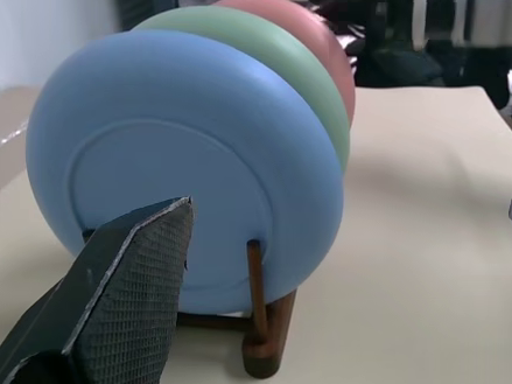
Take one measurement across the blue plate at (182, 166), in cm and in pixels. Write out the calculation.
True span ≈ 17.8 cm
Edges: (42, 92), (331, 244)
Span in the image = √((331 − 42)² + (244 − 92)²) = 327 px
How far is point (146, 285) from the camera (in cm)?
7.6
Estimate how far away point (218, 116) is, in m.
0.220
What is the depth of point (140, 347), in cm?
7.2
